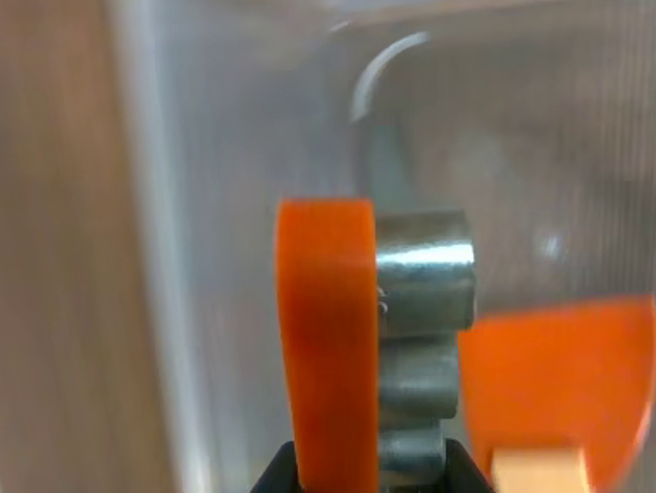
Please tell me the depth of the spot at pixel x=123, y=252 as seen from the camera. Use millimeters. It's about 279 mm away.
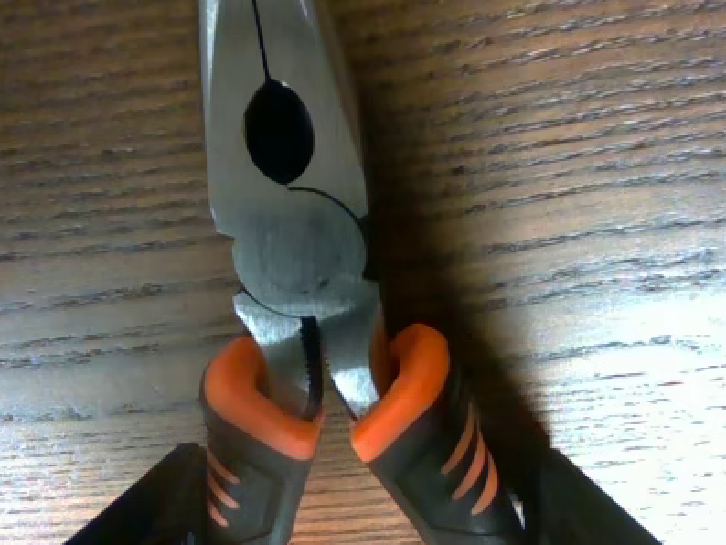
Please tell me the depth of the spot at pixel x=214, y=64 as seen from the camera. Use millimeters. It's about 68 mm away.
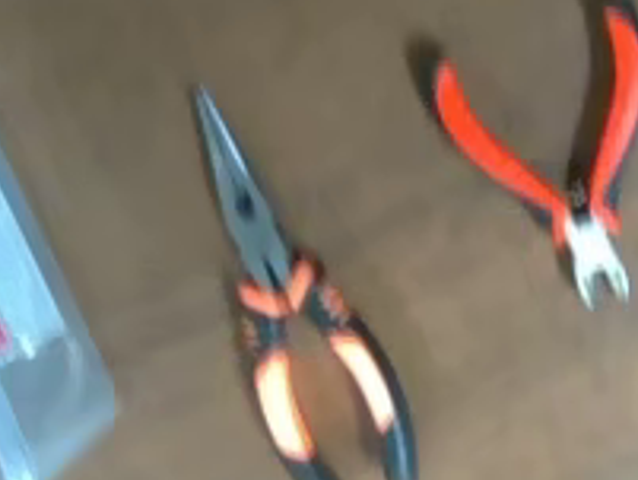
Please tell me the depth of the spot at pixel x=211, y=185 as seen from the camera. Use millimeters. It's about 404 mm away.
